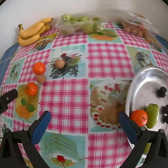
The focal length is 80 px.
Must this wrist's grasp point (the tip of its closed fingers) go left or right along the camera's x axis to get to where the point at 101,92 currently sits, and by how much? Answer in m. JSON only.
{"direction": "right", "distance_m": 0.037}

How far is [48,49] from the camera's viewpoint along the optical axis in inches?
9.65

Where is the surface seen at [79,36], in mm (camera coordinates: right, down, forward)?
(-15, -173, 251)

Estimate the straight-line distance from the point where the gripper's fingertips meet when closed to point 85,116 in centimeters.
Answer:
3.7

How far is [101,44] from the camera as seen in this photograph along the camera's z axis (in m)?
0.224

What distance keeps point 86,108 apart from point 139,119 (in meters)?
0.115

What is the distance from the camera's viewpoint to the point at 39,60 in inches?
9.12

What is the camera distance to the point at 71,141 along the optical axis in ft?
0.447

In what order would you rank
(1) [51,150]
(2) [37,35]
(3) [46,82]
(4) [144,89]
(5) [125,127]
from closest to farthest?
(5) [125,127], (1) [51,150], (4) [144,89], (3) [46,82], (2) [37,35]

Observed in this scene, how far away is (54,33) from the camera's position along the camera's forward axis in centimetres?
29.3

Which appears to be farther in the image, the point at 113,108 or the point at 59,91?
the point at 59,91

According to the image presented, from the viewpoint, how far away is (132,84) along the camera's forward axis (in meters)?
0.136

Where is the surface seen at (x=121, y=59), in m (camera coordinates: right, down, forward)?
(0.106, -0.070, 0.198)

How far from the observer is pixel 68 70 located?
0.202 m

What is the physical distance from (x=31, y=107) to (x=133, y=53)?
0.343 m

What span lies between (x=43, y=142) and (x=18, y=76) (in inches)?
9.51

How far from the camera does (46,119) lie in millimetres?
88

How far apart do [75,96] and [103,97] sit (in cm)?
6.1

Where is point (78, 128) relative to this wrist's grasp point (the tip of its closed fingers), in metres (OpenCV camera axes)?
(-0.012, 0.048, 0.020)

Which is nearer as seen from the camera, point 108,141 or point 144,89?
point 108,141

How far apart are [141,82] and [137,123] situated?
102 mm

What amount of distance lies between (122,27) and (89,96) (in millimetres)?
347

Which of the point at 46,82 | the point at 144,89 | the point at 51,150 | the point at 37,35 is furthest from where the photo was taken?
the point at 37,35

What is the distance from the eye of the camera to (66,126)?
0.150 m

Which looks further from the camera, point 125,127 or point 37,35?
point 37,35

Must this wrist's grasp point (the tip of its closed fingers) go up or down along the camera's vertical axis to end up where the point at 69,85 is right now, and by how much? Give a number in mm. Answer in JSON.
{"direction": "up", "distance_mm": 40}

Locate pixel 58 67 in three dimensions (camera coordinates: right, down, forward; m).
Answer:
(-0.067, -0.043, 0.197)
